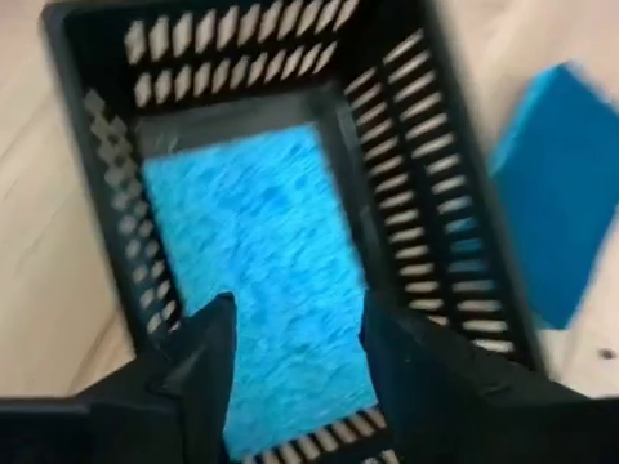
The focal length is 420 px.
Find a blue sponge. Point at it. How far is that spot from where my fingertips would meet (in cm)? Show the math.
Where the fingertips would meet: pixel (302, 308), depth ≈ 11.0 cm
Blue sponge: pixel (259, 251), depth ≈ 14.0 cm
Forward = object depth − fingertip depth = 14.0 − 11.0 = 3.0 cm
Right of the fingertips ≈ -1.2 cm
Down from the fingertips ≈ -1.4 cm
Straight-line distance = √(forward² + right² + down²) = √(3.0² + (-1.2)² + (-1.4)²) = 3.5 cm
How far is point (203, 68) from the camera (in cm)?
13.4
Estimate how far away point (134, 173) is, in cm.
12.6
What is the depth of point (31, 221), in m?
0.138
